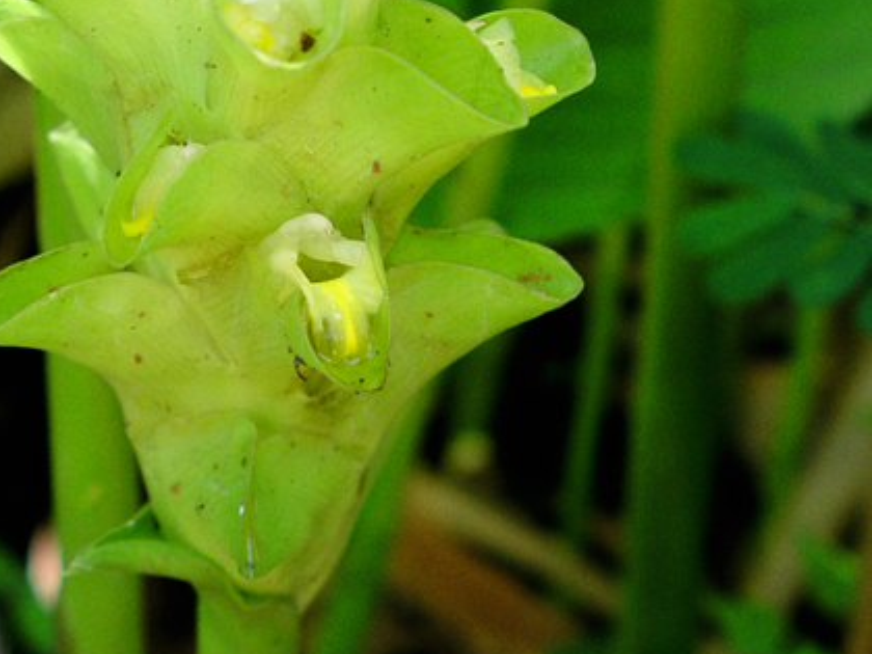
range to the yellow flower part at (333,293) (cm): 25.7
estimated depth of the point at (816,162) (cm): 41.4
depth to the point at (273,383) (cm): 27.7
